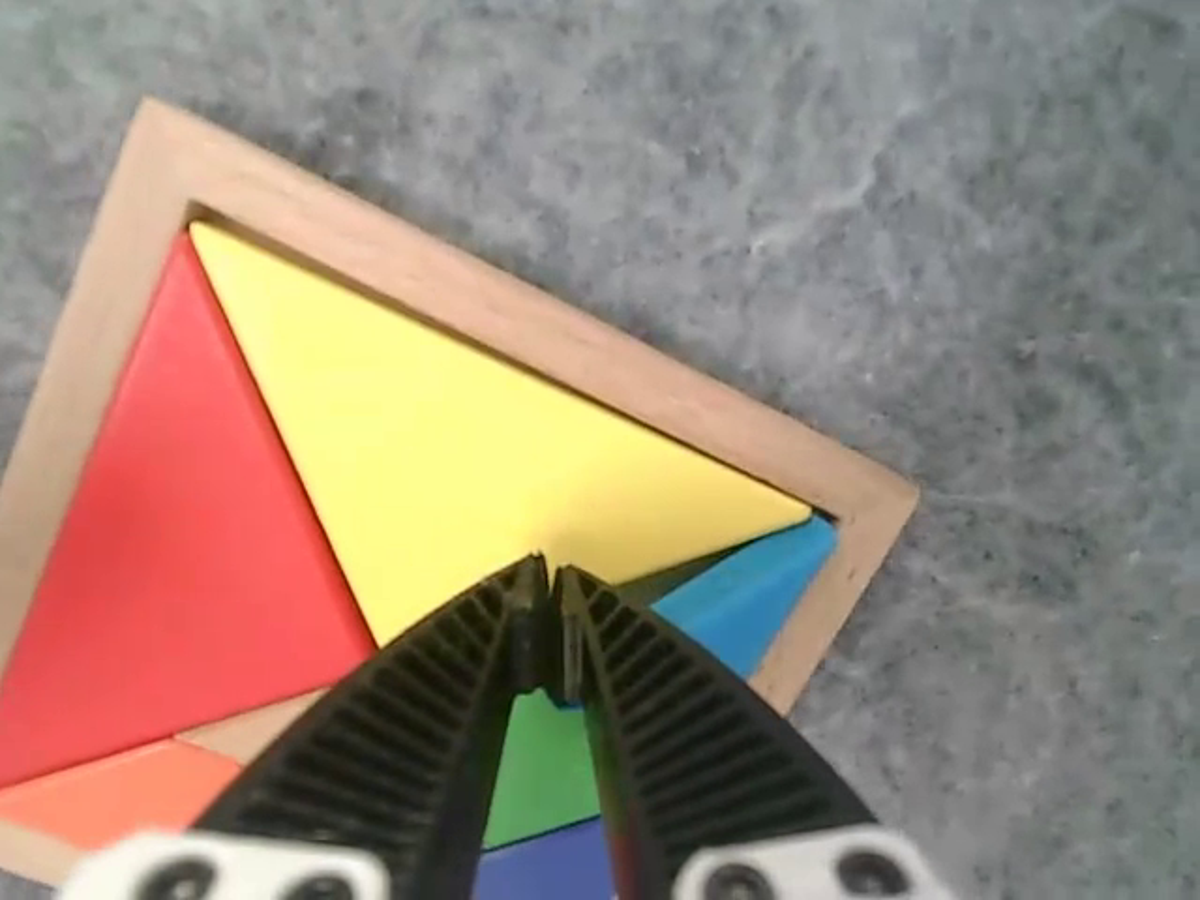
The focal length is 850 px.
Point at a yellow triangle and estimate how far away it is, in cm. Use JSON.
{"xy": [452, 452], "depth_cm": 12.6}
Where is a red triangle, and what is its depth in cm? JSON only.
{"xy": [171, 527], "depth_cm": 12.5}
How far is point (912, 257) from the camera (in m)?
0.129
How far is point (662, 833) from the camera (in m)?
0.081
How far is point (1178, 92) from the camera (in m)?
0.125
